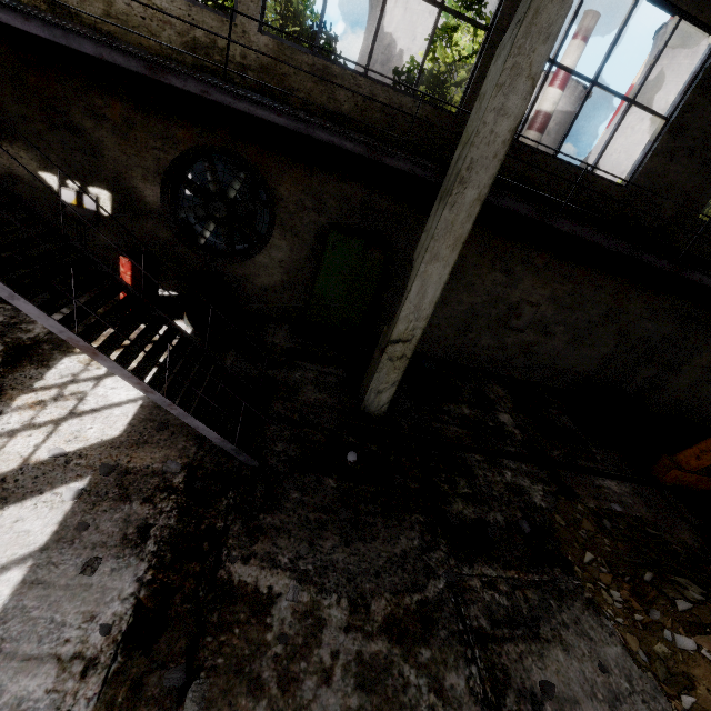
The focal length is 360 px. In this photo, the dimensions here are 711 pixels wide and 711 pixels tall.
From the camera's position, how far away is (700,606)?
443 centimetres

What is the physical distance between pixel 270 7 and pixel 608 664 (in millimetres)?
15489

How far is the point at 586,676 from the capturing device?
3.80 m

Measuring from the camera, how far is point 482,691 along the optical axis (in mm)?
3379

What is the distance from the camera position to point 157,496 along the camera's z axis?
3969 mm

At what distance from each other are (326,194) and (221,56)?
8.91 feet

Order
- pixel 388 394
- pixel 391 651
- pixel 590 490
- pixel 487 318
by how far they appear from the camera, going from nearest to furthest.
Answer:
pixel 391 651
pixel 388 394
pixel 590 490
pixel 487 318

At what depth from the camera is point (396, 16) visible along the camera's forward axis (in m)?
58.9

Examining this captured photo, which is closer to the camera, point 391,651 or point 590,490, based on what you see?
point 391,651

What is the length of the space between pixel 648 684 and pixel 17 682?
5.96m

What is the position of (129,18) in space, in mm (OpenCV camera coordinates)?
(-3587, -5350, 5641)

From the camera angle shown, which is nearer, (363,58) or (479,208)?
(479,208)

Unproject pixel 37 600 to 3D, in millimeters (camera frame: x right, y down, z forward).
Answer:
(-2619, 2016, 2926)

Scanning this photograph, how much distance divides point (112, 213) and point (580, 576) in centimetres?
1008

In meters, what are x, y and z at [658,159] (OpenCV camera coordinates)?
(6.25, -4.05, 7.34)

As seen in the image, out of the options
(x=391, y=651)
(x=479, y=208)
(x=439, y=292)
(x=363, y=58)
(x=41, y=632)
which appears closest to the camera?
(x=41, y=632)

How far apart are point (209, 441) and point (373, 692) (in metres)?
3.27

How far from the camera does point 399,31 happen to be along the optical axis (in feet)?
193

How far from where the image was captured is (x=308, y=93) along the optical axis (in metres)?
6.32

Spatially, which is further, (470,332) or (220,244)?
(470,332)

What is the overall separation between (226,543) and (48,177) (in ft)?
24.6

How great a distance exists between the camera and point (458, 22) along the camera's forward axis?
13.3 metres

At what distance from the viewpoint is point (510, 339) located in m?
9.34
